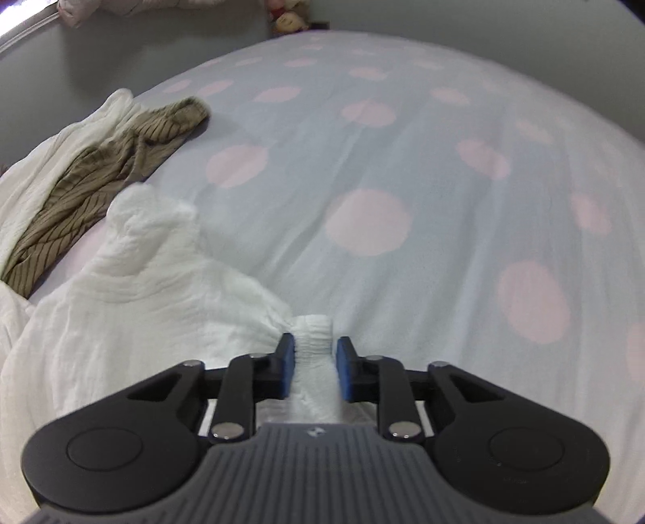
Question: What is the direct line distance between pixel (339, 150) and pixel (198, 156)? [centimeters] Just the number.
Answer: 16.1

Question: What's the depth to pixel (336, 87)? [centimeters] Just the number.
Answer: 41.4

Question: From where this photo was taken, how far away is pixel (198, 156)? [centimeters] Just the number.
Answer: 31.2

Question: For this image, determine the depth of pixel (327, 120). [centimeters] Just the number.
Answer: 34.1

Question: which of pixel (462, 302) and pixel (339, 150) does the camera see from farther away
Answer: pixel (339, 150)

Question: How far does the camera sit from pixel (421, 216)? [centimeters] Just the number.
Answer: 23.7

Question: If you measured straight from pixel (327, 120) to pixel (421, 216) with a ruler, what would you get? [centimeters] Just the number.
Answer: 19.0

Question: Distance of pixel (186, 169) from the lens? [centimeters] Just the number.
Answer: 29.8

